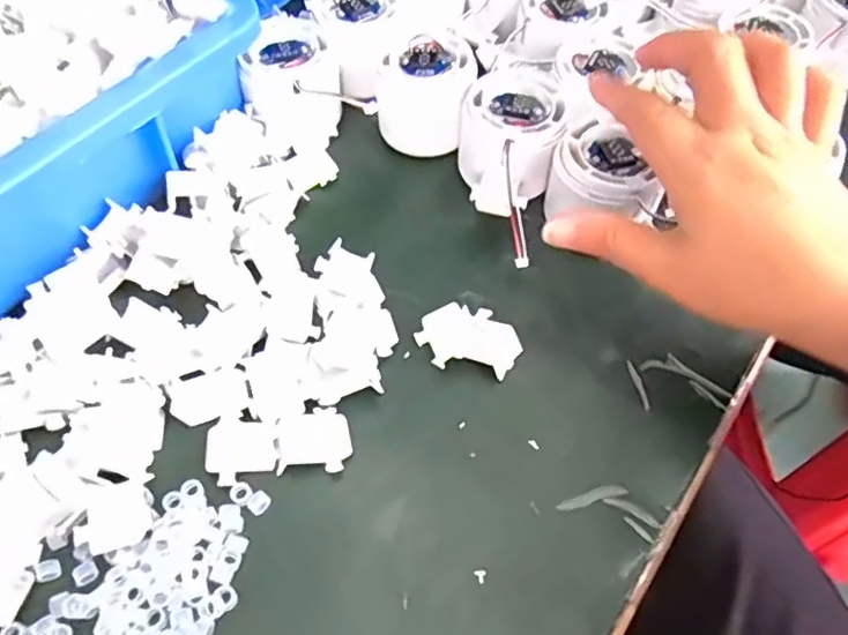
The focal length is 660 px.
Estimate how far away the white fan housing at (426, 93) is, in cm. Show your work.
Edge pixels: (428, 28), (428, 158)
Physical size ≈ 7.7 cm
Apparent size = 158 - 28 = 130 px
Distance from the camera = focal length * physical size / apparent size = 660 * 7.7 / 130 = 39.1 cm
